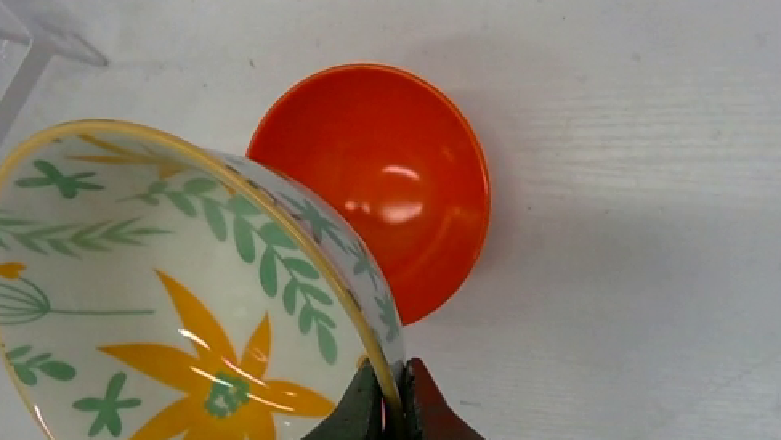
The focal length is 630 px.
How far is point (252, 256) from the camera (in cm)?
17.5
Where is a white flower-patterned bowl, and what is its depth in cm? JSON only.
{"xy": [185, 310], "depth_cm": 18.5}
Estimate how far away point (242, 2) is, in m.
0.33
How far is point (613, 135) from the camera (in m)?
0.28
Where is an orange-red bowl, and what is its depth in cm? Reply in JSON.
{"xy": [366, 134], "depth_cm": 27.7}
